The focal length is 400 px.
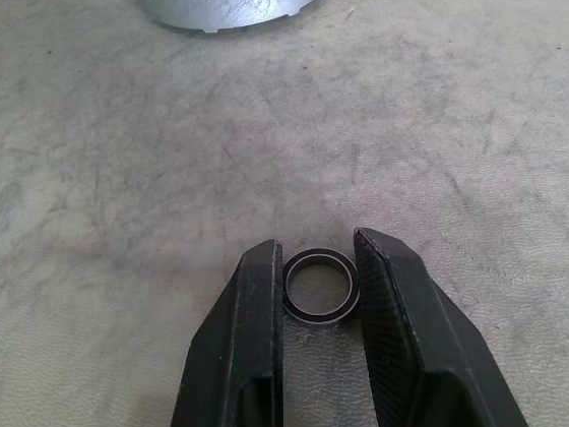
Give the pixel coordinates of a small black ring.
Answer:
(321, 287)

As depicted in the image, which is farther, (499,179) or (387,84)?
(387,84)

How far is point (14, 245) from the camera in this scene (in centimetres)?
11.8

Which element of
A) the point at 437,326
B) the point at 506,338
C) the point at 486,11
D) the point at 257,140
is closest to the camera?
the point at 437,326

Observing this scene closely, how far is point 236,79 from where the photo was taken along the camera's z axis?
0.503 feet

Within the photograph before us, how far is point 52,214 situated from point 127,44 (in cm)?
9.3

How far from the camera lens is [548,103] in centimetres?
12.9

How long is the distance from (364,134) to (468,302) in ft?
0.200

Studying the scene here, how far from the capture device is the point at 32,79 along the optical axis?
0.562ft

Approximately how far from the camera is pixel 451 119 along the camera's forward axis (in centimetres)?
12.9

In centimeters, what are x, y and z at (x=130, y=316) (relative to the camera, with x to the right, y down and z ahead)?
(-3.9, 2.6, 10.0)

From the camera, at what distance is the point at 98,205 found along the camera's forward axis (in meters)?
0.123

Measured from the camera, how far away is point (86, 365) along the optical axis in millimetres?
94

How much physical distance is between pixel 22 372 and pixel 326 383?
0.237ft

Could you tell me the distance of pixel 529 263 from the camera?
9.8 cm

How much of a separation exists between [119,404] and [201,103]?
0.335 ft

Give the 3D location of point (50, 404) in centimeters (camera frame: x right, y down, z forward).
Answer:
(-5.3, 4.3, 8.9)

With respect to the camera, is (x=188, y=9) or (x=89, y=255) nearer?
(x=89, y=255)
